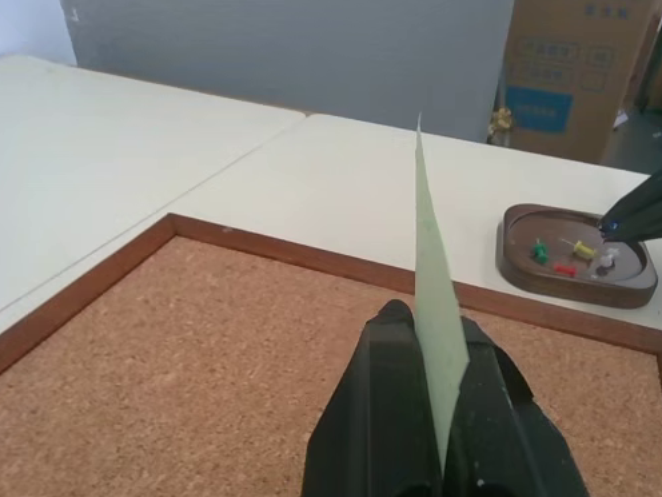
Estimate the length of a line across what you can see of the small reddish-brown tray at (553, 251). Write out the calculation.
Actual size: about 9.1 cm
Edges: (497, 241), (655, 270)
Size in pixels = sqrt((655 - 497)^2 + (270 - 241)^2) = 161 px
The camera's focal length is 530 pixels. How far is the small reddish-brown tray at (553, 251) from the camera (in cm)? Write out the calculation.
Distance = focal length * actual size / size in pixels = 530 * 9.1 / 161 = 30.0 cm
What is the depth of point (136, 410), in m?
0.198
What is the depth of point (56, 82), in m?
0.550
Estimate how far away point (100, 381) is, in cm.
20.9
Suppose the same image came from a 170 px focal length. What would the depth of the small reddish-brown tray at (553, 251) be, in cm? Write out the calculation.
Distance = focal length * actual size / size in pixels = 170 * 9.1 / 161 = 9.6 cm
